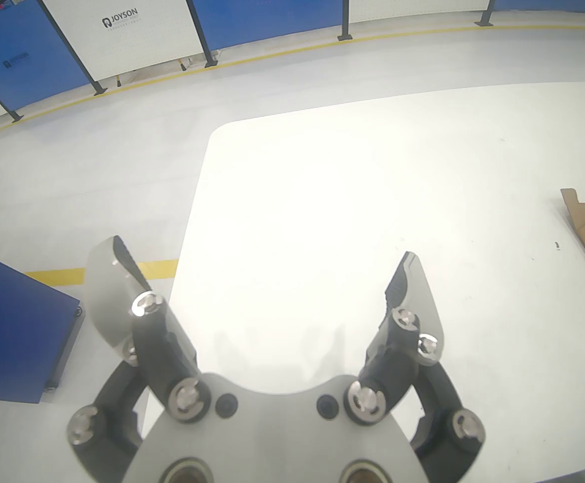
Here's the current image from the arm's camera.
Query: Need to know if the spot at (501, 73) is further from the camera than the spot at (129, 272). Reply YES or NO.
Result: YES
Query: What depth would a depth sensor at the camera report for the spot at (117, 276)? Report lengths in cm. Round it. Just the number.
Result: 8
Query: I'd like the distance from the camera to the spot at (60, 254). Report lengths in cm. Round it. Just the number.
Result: 133
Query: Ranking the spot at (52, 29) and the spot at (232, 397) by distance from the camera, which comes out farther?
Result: spot at (52, 29)
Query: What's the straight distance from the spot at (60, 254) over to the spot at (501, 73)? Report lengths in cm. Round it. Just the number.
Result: 346
